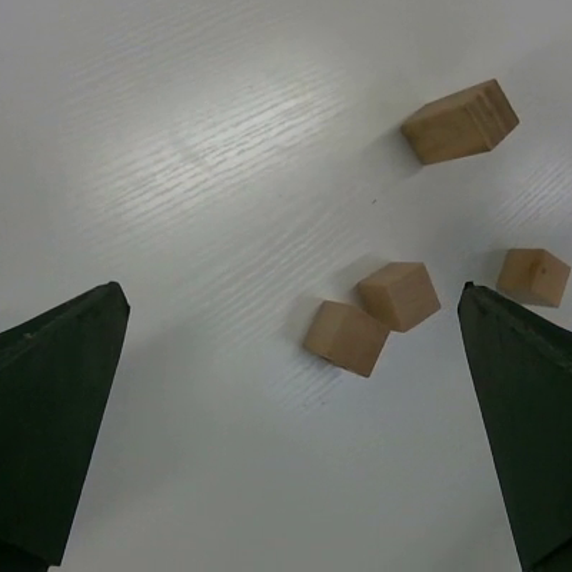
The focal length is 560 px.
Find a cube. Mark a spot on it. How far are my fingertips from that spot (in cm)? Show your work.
Where the fingertips would meet: pixel (290, 299), depth ≈ 14.9 cm
Cube: pixel (398, 293), depth ≈ 30.6 cm
Ahead = object depth − fingertip depth = 30.6 − 14.9 = 15.7 cm
Right of the fingertips ≈ 5.2 cm
Down from the fingertips ≈ 1.7 cm
Total distance = √(ahead² + right² + down²) = √(15.7² + 5.2² + 1.7²) = 16.6 cm
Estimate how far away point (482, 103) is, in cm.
29.9
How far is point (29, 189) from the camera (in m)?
0.25
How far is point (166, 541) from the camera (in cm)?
27.4
